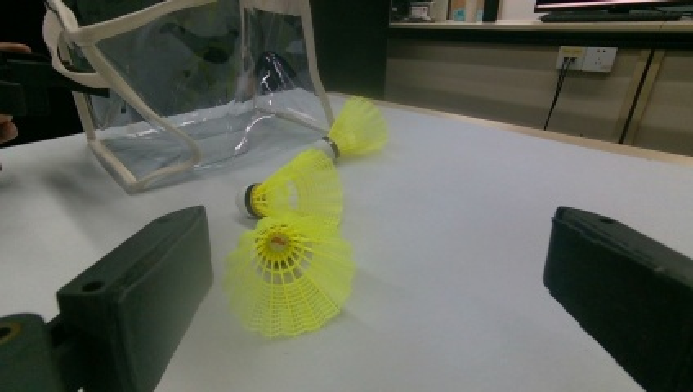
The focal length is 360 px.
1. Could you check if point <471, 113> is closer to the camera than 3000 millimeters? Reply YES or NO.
YES
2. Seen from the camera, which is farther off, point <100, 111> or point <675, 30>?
Point <675, 30>
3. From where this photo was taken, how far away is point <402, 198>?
306 millimeters
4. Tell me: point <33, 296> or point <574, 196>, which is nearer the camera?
Point <33, 296>
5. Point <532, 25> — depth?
1372 millimeters
